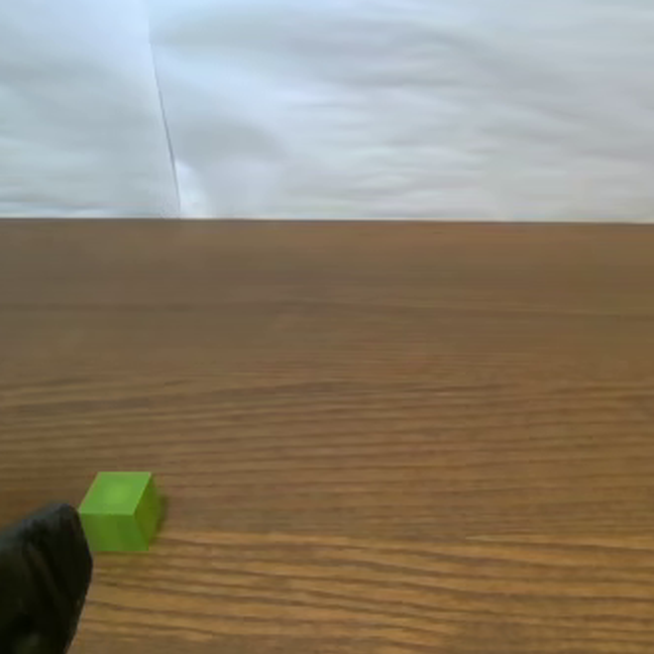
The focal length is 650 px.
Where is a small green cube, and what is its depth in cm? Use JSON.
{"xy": [117, 508], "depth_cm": 28.8}
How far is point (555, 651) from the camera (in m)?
0.261
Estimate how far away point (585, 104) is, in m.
0.572
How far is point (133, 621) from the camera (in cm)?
27.2
